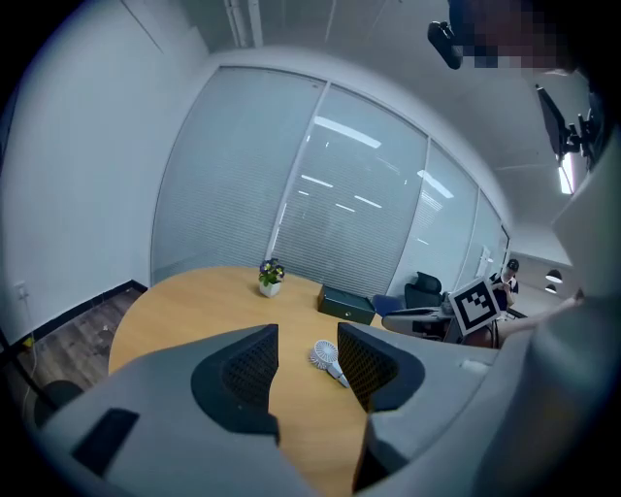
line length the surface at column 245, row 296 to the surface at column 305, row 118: 134.1 centimeters
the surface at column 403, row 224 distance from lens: 119.2 centimeters
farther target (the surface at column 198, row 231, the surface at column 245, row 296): the surface at column 198, row 231
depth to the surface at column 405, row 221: 119.1 centimeters
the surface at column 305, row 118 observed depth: 97.2 centimeters
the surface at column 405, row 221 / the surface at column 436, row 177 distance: 67.7 centimeters
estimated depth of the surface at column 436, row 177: 117.1 centimeters
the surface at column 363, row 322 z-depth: 59.0 centimeters
